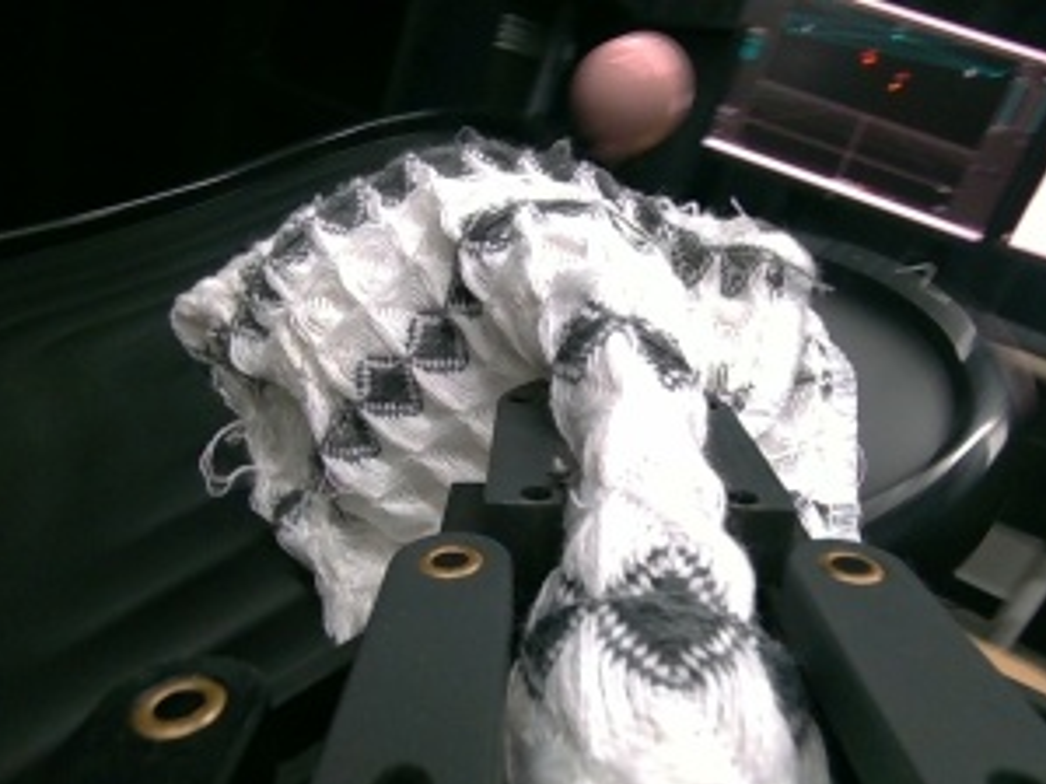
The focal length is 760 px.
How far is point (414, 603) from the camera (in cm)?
6.8
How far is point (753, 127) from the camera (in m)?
1.513
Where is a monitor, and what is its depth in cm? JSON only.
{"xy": [886, 106], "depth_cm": 144.7}
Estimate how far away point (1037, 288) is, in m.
1.666
